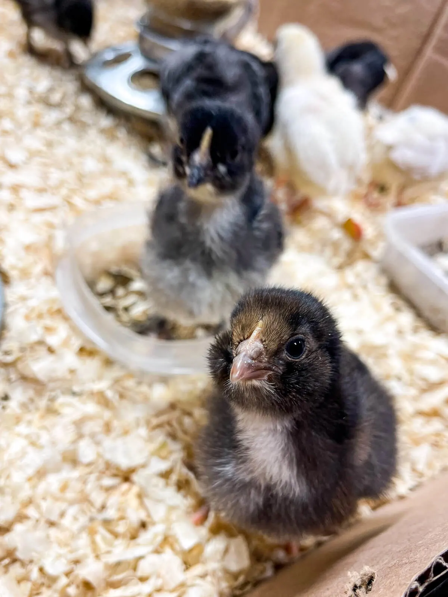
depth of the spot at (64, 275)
14.9 inches
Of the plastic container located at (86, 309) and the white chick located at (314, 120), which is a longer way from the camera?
the white chick
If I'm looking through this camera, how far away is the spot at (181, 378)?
14.3 inches
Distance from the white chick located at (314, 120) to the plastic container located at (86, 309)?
7.4 inches
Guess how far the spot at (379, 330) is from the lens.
16.1 inches
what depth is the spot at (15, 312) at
14.4 inches
